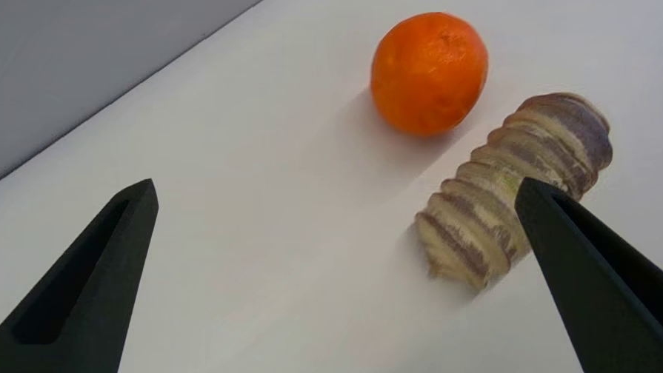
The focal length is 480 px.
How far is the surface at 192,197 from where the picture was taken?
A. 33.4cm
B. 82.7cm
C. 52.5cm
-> A
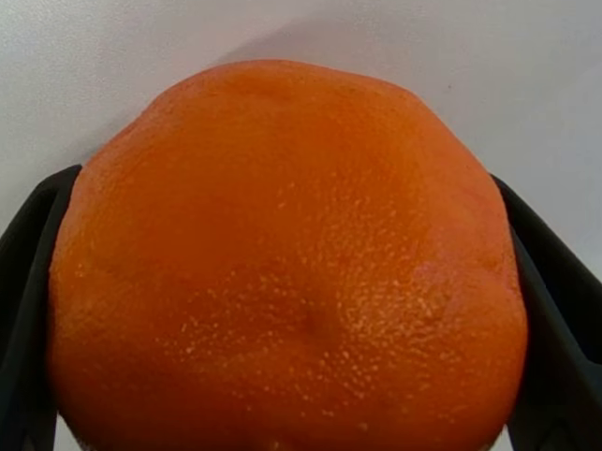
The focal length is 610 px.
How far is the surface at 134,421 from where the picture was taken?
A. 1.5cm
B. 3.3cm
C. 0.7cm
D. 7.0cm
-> D
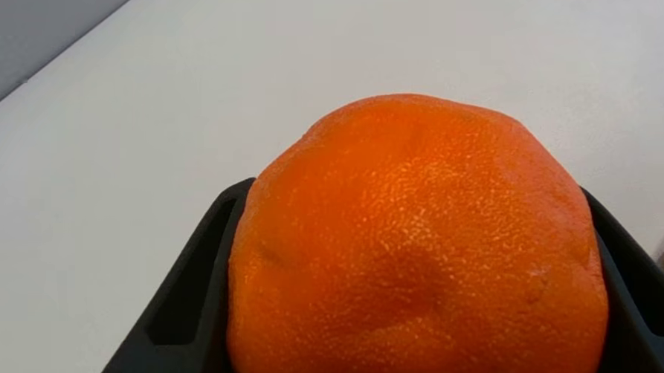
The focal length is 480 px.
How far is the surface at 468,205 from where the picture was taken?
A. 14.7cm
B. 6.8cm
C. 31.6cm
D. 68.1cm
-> B
